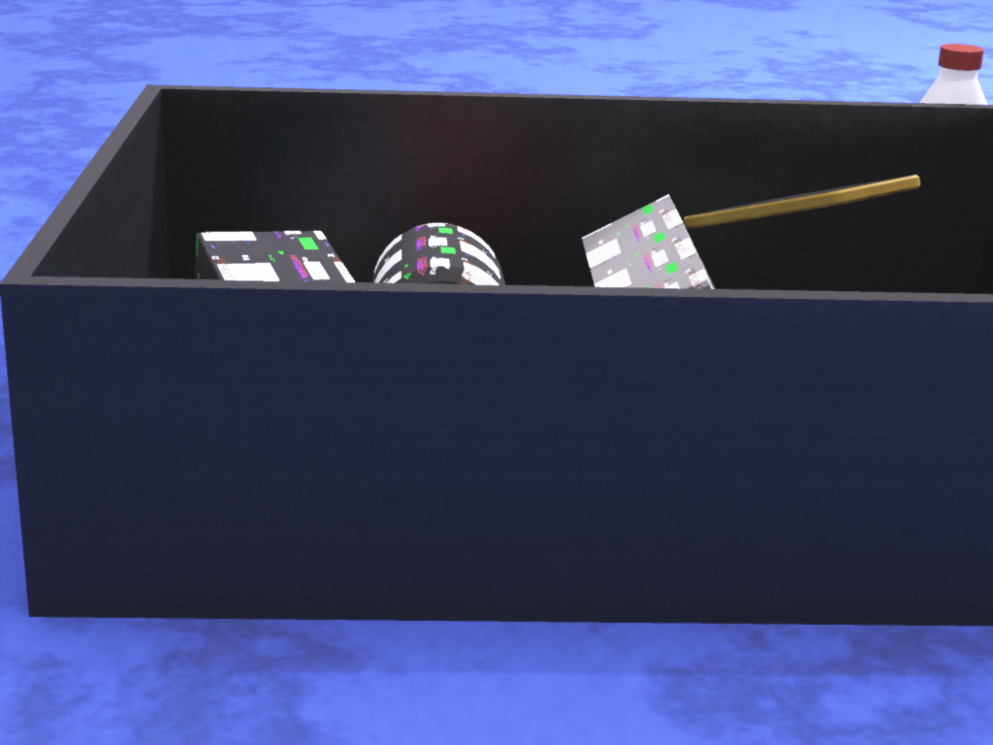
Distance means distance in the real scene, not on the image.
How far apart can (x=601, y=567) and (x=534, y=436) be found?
7.8 centimetres

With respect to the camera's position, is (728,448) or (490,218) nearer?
(728,448)

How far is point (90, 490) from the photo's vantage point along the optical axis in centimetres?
76.2

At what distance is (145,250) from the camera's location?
103.3 cm

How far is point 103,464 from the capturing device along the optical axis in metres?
0.757

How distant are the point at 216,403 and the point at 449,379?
0.107 meters

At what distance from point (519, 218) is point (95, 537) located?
448mm

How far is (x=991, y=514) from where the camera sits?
783 millimetres

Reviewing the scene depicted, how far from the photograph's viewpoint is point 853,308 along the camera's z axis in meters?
0.740

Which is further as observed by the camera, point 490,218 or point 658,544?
point 490,218

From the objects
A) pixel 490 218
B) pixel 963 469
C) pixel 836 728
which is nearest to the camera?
pixel 836 728

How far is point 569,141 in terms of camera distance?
1.104 metres

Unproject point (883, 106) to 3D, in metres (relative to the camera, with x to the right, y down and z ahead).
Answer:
(0.262, -0.180, 1.103)

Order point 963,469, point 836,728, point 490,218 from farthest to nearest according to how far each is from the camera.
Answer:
1. point 490,218
2. point 963,469
3. point 836,728

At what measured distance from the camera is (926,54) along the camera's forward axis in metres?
2.145

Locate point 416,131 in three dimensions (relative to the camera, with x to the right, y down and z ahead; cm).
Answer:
(-5.4, -16.2, 109.8)

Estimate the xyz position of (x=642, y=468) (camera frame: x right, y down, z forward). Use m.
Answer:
(0.069, 0.045, 0.767)

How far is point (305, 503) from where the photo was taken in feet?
2.521

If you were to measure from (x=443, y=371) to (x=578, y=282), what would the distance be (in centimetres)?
41.2

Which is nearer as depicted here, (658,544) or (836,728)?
(836,728)

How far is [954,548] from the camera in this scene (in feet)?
2.591

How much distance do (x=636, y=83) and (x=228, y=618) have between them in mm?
1260

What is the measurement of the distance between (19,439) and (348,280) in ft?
0.728
